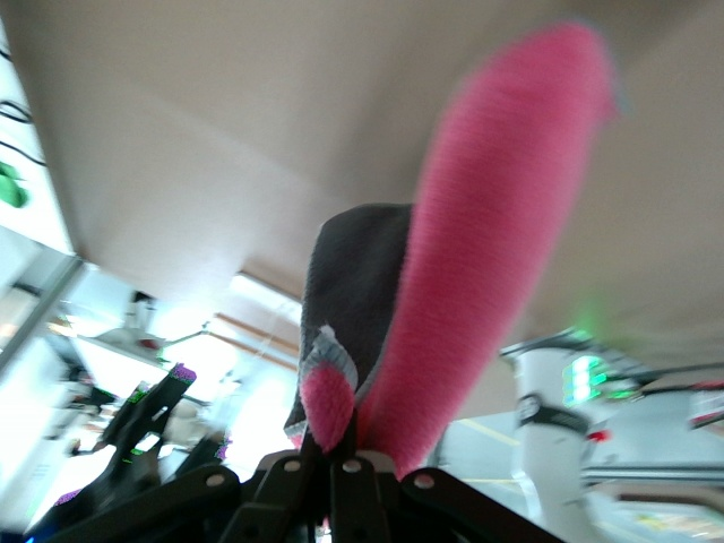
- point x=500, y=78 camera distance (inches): 6.8
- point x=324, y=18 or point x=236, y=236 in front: point x=324, y=18
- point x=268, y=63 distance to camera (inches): 18.9
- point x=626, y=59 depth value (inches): 14.6
